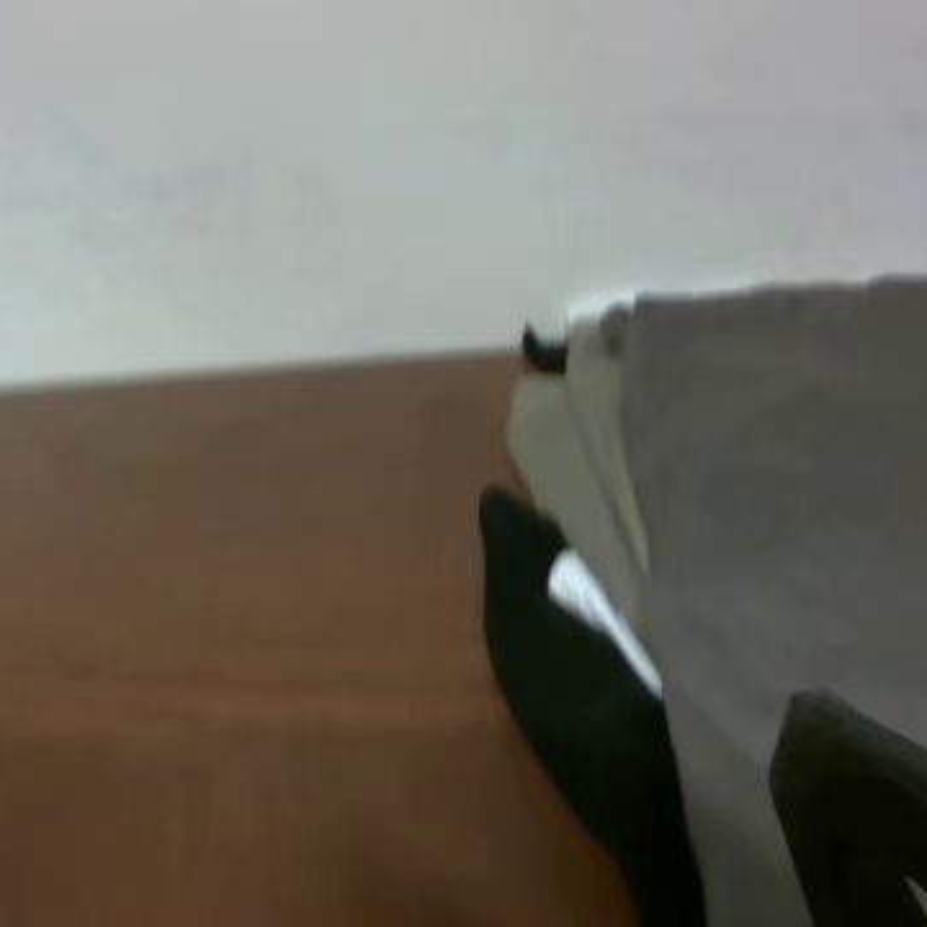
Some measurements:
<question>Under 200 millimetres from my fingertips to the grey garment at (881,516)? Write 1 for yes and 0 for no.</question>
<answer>0</answer>
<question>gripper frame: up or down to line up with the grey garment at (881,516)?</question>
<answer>down</answer>
